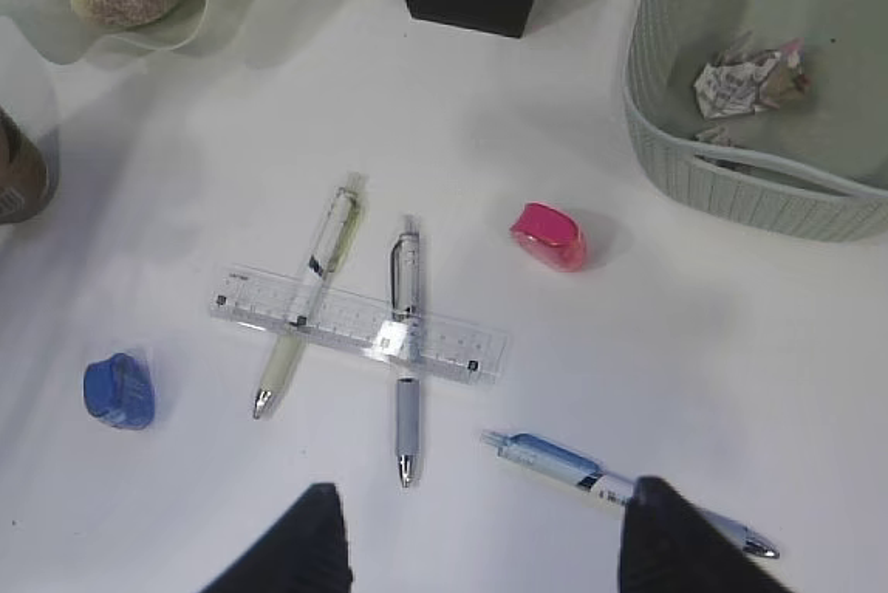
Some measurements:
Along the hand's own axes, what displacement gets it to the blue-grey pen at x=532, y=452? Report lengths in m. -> The TCP reaches the blue-grey pen at x=532, y=452 after a tool-frame translation of 0.031 m to the right, 0.133 m down and 0.221 m forward.
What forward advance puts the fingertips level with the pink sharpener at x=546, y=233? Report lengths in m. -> 0.266 m along the approach axis.
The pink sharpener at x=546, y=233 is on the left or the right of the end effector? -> Looks like right.
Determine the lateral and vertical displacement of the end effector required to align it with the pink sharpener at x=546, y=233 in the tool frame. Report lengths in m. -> Move the gripper 0.039 m to the right and 0.033 m down.
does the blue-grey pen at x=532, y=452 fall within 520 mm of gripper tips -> yes
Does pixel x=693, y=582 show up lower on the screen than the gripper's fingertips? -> Yes.
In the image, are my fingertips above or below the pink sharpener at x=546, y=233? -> The fingertips appear below the pink sharpener at x=546, y=233 in the image.
